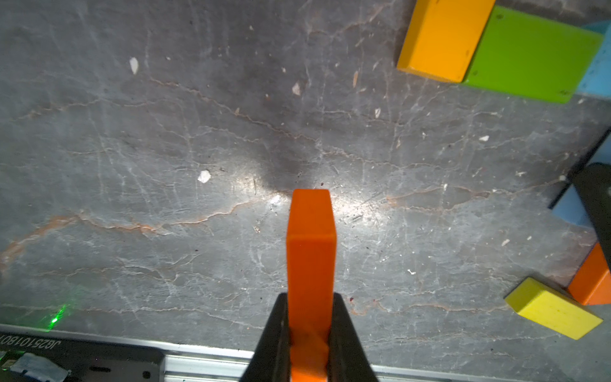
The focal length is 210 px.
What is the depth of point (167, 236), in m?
0.141
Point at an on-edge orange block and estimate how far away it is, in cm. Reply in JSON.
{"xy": [448, 23], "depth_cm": 9.4}
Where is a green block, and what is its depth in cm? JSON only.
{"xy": [533, 56], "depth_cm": 10.1}
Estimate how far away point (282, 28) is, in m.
0.102
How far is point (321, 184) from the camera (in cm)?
13.4
